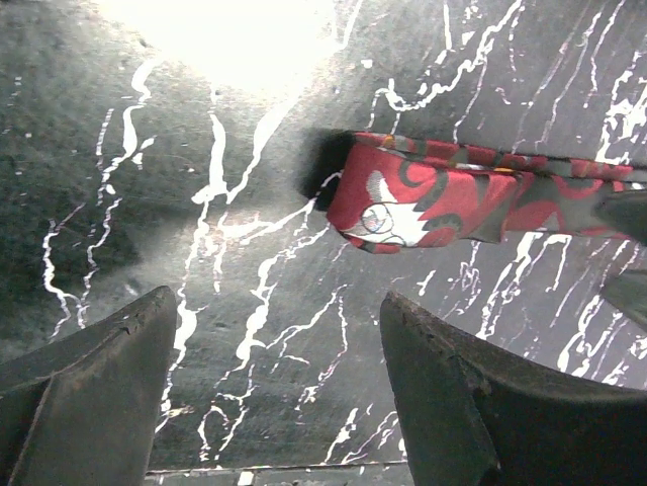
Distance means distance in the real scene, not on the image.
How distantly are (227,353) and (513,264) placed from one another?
0.624 ft

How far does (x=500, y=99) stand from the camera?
22.1 centimetres

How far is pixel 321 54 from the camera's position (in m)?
0.163

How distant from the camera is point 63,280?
0.145 meters

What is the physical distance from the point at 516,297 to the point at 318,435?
0.160m

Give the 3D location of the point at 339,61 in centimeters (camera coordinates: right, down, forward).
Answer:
(0.6, -6.9, 16.7)

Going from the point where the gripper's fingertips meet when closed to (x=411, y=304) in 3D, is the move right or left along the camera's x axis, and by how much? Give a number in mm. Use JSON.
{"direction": "right", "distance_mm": 42}

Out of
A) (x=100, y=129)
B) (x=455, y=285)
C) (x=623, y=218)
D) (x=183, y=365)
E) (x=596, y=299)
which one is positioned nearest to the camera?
(x=100, y=129)

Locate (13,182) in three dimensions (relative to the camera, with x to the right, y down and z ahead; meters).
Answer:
(-0.095, -0.019, 0.126)

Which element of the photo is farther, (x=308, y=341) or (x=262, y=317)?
(x=308, y=341)

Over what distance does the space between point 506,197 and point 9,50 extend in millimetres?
185

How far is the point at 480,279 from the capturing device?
276 mm

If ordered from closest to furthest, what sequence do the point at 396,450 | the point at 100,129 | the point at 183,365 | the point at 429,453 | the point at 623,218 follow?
the point at 429,453 < the point at 100,129 < the point at 183,365 < the point at 623,218 < the point at 396,450

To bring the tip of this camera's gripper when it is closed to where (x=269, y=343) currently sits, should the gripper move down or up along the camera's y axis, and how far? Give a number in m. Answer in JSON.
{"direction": "down", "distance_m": 0.029}

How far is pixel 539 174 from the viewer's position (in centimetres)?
24.6

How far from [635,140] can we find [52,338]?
0.351 meters

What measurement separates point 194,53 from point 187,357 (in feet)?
0.403

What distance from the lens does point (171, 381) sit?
186 millimetres

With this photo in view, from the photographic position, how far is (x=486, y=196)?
0.180 metres

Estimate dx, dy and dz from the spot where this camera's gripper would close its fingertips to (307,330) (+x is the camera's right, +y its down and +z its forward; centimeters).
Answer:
(0.8, 2.4, 6.9)

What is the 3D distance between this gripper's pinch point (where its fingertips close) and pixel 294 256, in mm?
48

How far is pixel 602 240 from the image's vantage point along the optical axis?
33.4 centimetres

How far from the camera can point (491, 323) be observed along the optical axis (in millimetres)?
304

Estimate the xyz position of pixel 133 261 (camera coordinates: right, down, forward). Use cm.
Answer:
(-7.0, 0.7, 15.6)

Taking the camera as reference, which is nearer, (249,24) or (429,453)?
(429,453)

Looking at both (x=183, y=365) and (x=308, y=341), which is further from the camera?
(x=308, y=341)

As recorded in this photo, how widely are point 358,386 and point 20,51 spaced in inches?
8.82
